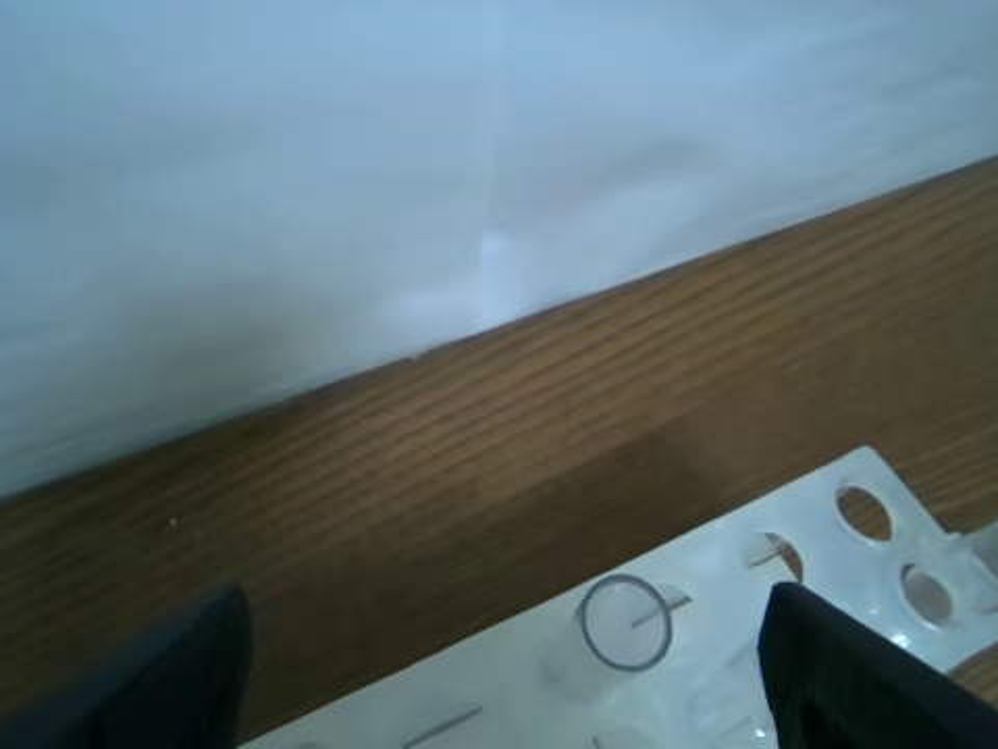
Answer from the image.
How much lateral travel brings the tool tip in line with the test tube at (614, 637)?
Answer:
2.3 centimetres right
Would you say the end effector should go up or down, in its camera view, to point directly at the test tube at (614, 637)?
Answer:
Down
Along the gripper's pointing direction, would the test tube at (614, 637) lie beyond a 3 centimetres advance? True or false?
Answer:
True
